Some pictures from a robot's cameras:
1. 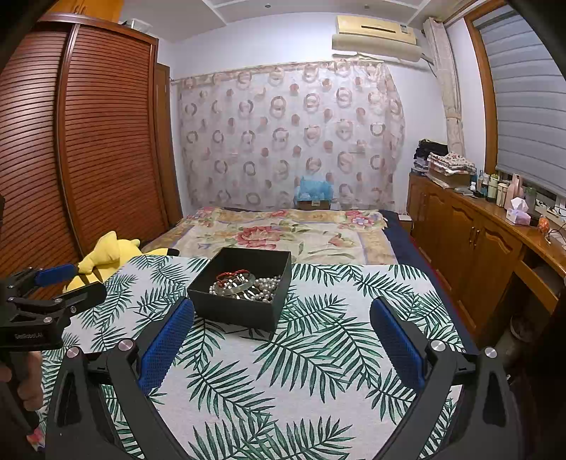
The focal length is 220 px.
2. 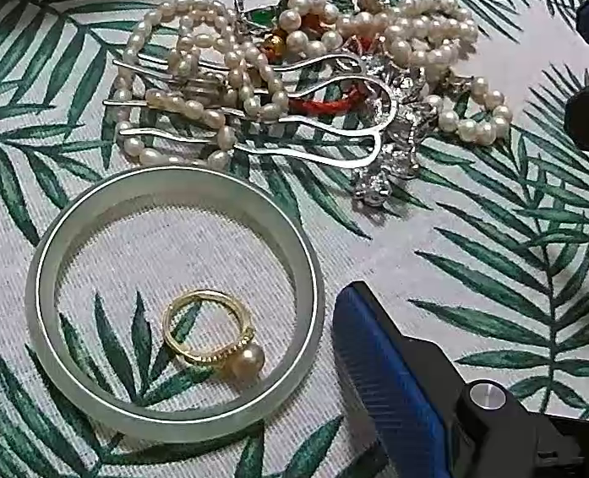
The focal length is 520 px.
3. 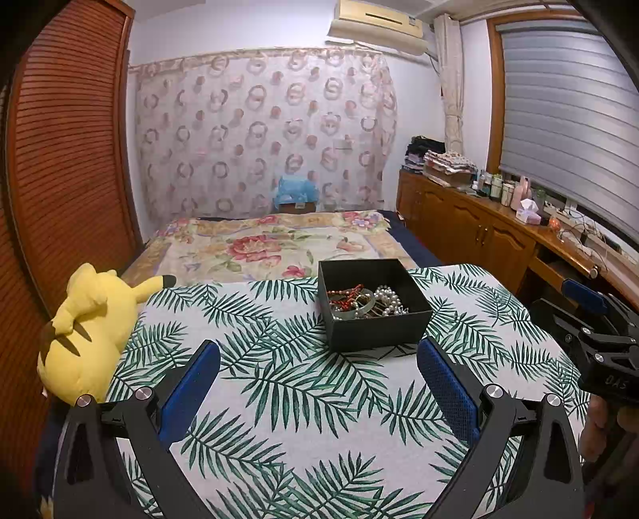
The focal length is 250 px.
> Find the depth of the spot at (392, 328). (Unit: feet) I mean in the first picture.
0.3 ft
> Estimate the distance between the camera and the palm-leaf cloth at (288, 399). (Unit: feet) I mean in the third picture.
0.8 ft
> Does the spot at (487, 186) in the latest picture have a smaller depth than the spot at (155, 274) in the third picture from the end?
nope
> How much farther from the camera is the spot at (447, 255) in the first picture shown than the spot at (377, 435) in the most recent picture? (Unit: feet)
3.4 ft
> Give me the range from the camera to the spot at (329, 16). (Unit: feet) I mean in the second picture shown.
0.6 ft
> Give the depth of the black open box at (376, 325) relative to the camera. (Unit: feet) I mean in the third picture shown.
0.9 ft
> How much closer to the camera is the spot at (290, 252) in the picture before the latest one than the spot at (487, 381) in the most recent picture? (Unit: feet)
0.3 ft
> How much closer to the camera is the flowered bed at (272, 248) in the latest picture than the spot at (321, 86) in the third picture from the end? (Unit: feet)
1.7 ft
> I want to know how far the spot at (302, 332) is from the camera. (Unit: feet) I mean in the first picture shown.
0.9 ft
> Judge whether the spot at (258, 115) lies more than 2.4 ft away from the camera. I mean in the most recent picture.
yep
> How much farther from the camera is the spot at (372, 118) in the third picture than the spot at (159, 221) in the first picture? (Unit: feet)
1.7 ft
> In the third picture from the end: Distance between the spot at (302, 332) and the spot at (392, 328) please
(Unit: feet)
0.7 ft
